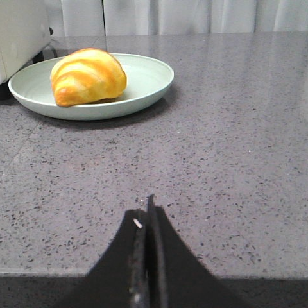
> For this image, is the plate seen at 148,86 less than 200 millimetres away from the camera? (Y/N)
N.
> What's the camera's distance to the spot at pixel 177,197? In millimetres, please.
Approx. 230 millimetres.
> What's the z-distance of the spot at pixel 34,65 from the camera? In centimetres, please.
Approx. 41 centimetres.
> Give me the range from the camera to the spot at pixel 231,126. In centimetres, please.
Approx. 32 centimetres.
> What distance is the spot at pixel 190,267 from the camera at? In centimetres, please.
Approx. 8 centimetres.
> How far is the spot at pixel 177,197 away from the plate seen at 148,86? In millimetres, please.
Approx. 210 millimetres.
